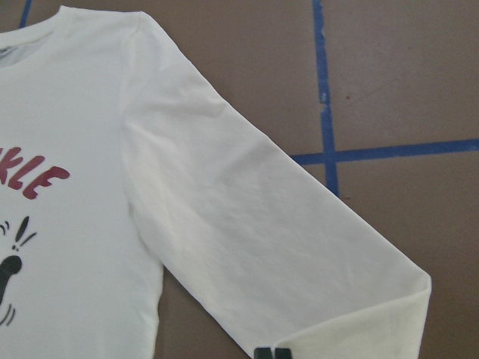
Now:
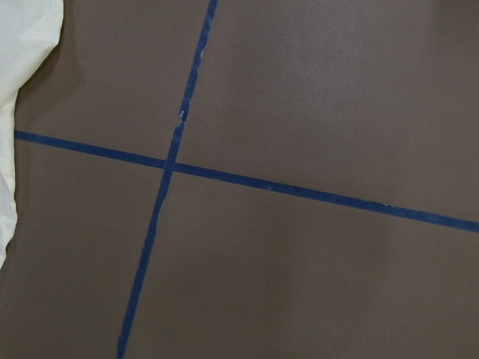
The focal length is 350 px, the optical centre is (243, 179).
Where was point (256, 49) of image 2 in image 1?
[385, 8]
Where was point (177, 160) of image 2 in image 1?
[336, 149]
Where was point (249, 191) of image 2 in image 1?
[447, 157]
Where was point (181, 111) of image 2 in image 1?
[323, 94]
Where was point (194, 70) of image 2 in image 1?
[320, 51]
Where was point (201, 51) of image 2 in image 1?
[321, 31]
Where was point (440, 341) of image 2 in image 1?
out of view
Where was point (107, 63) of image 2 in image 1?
[220, 75]
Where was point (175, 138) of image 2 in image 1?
[324, 125]
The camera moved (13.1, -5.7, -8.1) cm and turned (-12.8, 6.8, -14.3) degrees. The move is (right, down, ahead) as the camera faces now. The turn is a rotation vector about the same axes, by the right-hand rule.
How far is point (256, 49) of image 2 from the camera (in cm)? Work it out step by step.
In image 1: (385, 8)
Lens distortion: small
Corrected for the turn = (385, 8) rotated by (12.8, -6.8, 14.3) degrees = (404, -48)
Disparity in x = 404 − 256 = 148 px
Pixels from centre = 404 − 243 = 161 px
Depth = (focal length × move right − pixels from centre × move ahead) ÷ disparity = (350 × 13.1 − 161 × (-8.1)) ÷ 148 = (4585 − (-1304.1)) ÷ 148 = 5889.1 ÷ 148 = 39.8 cm
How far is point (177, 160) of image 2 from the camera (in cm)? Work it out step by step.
In image 1: (336, 149)
Lens distortion: small
Corrected for the turn = (336, 149) rotated by (12.8, -6.8, 14.3) degrees = (310, 90)
Disparity in x = 310 − 177 = 133 px
Pixels from centre = 310 − 243 = 67 px
Depth = (focal length × move right − pixels from centre × move ahead) ÷ disparity = (350 × 13.1 − 67 × (-8.1)) ÷ 133 = (4585 − (-542.7)) ÷ 133 = 5127.7 ÷ 133 = 38.6 cm
